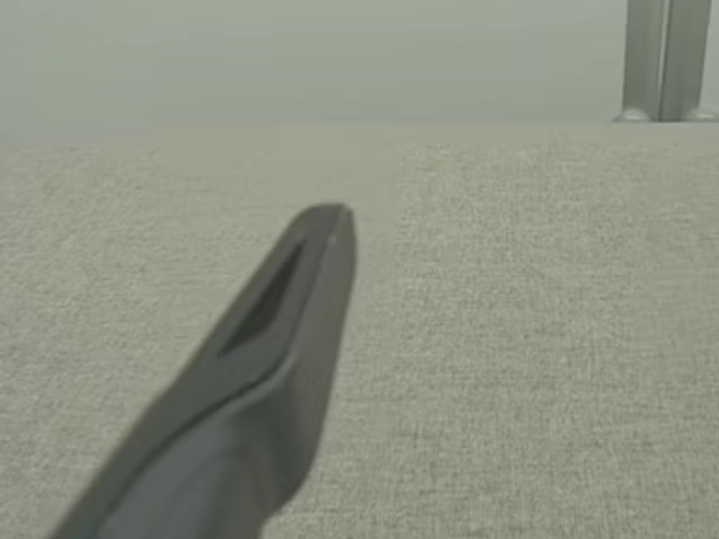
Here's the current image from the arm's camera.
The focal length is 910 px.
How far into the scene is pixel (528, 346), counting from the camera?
Close to 32.5 centimeters.
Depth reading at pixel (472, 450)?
28.8 centimeters or so.
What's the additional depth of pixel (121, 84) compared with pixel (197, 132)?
by 34.5 centimeters
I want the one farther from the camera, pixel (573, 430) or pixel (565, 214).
I think pixel (565, 214).
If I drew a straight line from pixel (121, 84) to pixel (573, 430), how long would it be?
It comes to 68.7 centimeters.
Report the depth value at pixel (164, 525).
Depth: 7.1 centimeters.
